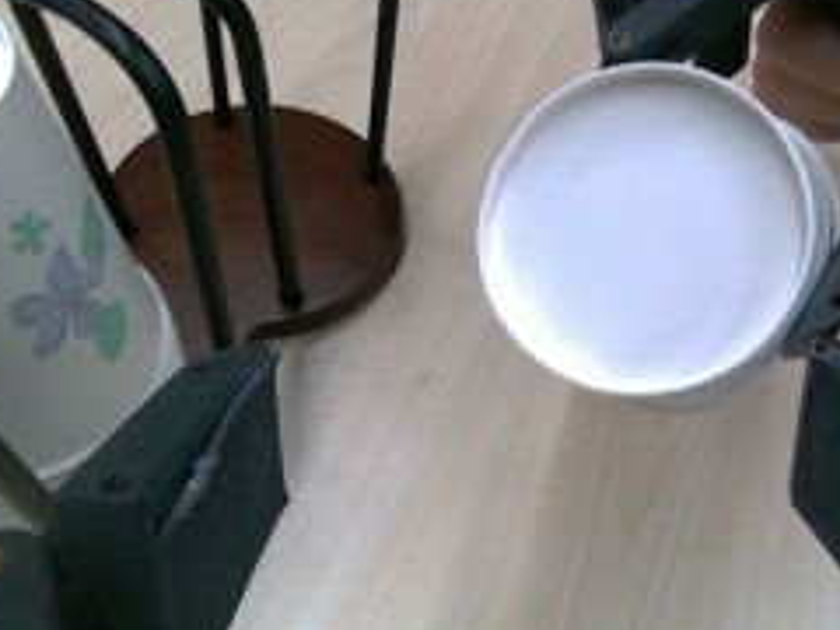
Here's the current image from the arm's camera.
Query: The cup @ (x=659, y=208) is how far from the camera? In mm, please. Return JSON.
Result: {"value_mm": 124}
Query: In the real world, how wide is the cup @ (x=659, y=208)? In mm, please. Return JSON.
Result: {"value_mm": 54}
